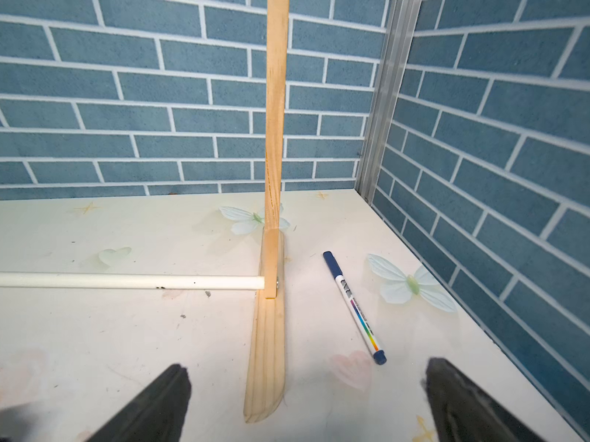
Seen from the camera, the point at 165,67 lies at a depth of 37.9 centimeters.
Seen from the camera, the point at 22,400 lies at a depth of 18.1 centimeters.
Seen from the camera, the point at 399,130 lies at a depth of 46.6 centimeters.
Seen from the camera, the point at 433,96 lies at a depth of 39.2 centimeters.
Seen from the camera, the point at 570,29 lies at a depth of 23.0 centimeters.
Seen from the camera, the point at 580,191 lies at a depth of 22.5 centimeters.
